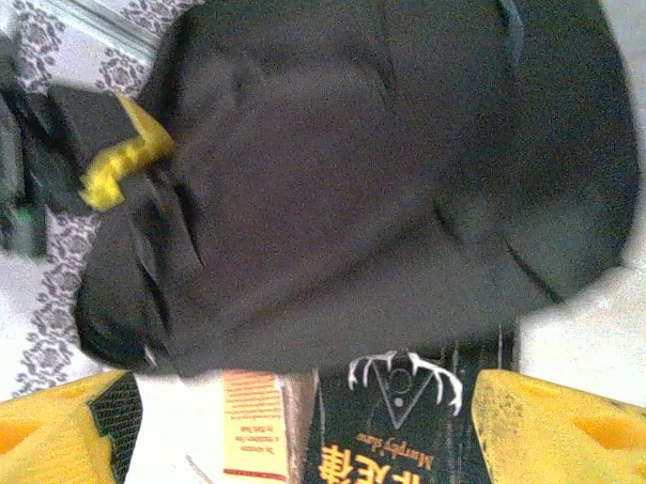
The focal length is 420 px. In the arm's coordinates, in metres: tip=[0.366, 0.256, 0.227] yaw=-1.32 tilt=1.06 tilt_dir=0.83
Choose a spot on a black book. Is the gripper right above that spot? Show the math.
Black book: pixel (411, 420)
Spot straight below the gripper: (565, 388)
Gap right in the image ≈ -0.093 m
Gap up in the image ≈ -0.018 m
Image right, in the arm's axes = (cos(yaw), sin(yaw)) = (cos(-1.32), sin(-1.32)) = (0.248, -0.969)
Image up, in the arm's axes = (-sin(yaw), cos(yaw)) = (0.969, 0.248)
Move = gap right × image right + gap up × image up = -0.093 × (0.248, -0.969) + (-0.018) × (0.969, 0.248) = (-0.041, 0.086) m
Target = tip + move = (0.366, 0.256) + (-0.041, 0.086) = (0.325, 0.342) m
Distance to move = √((-0.041)² + 0.086²) = 0.095 m
Lined up (within 0.02 m)? 0.095 ≥ 0.02, so no
